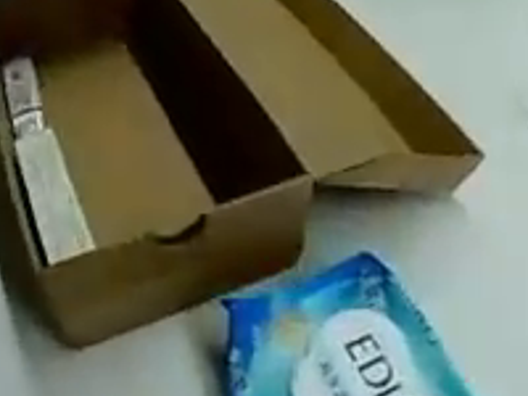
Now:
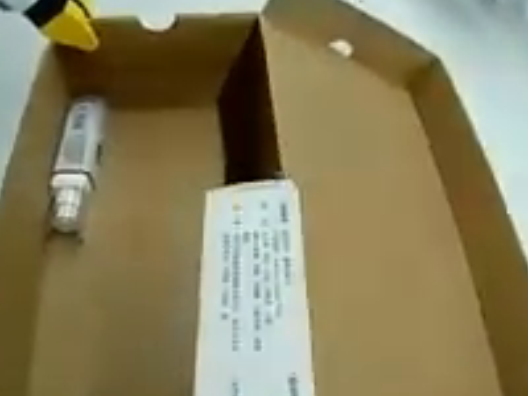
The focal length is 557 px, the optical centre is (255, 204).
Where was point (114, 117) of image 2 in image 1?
[42, 68]
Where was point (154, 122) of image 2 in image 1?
[78, 63]
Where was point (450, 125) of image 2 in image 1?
[318, 9]
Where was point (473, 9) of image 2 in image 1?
out of view
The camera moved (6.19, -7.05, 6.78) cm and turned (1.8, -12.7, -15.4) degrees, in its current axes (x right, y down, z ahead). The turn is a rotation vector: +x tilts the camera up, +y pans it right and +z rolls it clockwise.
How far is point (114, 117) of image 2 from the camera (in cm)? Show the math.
In image 1: (42, 68)
Lens distortion: too large to triangulate
Estimated depth: about 44.4 cm
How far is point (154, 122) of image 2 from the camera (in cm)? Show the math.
In image 1: (78, 63)
Lens distortion: too large to triangulate
Estimated depth: about 44.2 cm
